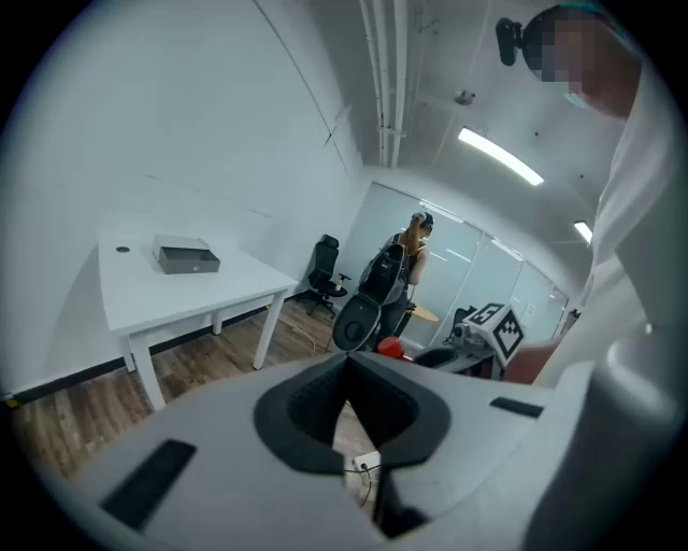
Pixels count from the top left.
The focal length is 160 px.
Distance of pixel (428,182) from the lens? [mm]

That's 2453 millimetres.

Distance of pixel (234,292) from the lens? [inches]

Close to 20.7 inches.

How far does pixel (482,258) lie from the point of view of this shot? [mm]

2387 millimetres.

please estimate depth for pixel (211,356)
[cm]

That's 88.2 centimetres.

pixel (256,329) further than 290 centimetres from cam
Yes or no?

no

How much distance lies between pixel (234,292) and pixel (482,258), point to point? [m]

Close to 3.432 metres.

